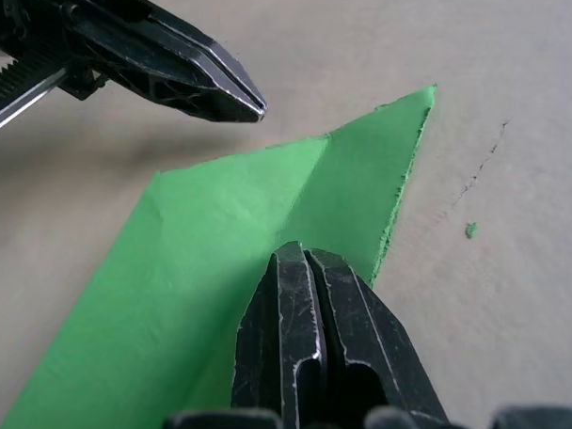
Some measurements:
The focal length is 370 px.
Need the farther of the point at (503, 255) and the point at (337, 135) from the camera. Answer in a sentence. Between the point at (503, 255) and the point at (337, 135), the more distant from the lens is the point at (337, 135).
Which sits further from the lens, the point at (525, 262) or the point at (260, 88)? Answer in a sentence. In this photo, of the point at (260, 88) and the point at (525, 262), the more distant one is the point at (260, 88).
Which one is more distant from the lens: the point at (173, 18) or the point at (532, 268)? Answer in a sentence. As for the point at (173, 18) and the point at (532, 268), the farther away is the point at (173, 18).
